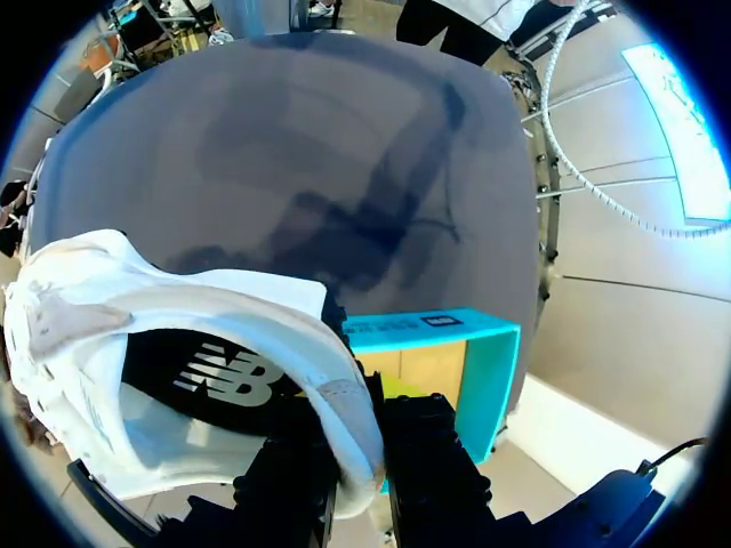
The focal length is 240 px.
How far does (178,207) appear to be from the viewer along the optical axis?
32.1 centimetres

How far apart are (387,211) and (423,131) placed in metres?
0.189

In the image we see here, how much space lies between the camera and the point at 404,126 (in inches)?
15.35

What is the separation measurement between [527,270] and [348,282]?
42.0cm

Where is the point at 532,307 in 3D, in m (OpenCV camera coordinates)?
(0.423, 0.070, 0.494)

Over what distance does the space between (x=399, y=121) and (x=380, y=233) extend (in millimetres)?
228

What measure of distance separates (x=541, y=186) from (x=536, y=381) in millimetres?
1429

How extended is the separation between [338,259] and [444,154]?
0.294 metres

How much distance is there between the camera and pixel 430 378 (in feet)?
1.439

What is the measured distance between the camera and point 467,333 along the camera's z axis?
293mm

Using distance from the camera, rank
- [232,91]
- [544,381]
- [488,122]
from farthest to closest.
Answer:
1. [544,381]
2. [488,122]
3. [232,91]

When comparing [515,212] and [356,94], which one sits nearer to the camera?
[356,94]

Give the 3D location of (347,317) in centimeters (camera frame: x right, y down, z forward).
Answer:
(-2.5, 6.2, 38.7)

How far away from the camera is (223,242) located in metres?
0.346

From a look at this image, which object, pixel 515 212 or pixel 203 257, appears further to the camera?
pixel 515 212

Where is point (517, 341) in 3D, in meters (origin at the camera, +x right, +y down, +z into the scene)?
(0.243, 0.098, 0.315)

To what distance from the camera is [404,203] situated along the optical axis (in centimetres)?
40.3

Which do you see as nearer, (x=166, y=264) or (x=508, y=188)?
(x=166, y=264)

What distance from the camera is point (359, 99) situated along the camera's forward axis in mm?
368

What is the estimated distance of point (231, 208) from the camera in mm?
344

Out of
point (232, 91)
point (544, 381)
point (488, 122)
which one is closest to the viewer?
point (232, 91)

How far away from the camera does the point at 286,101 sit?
0.341 m

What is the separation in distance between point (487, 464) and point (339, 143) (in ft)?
7.862
